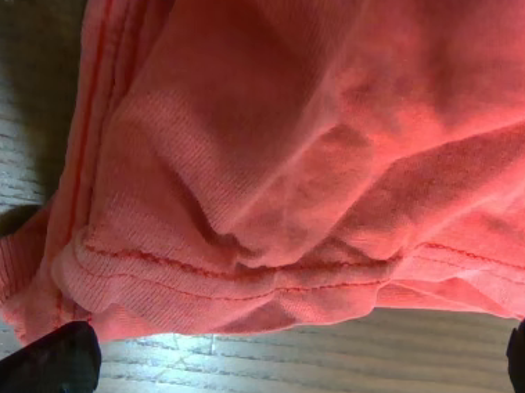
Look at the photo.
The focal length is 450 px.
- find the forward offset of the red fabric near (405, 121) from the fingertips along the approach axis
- 4.6 cm
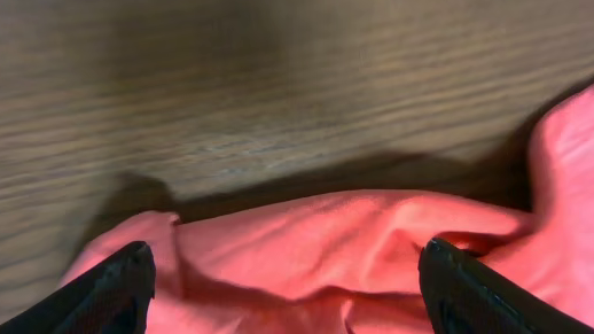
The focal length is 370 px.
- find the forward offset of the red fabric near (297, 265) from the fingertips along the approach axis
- 5.6 cm
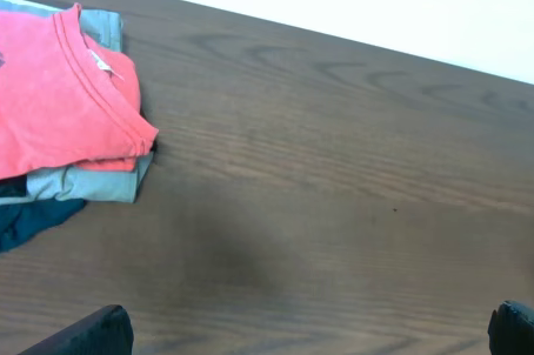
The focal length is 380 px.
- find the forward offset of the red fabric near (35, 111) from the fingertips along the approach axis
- 24.5 cm
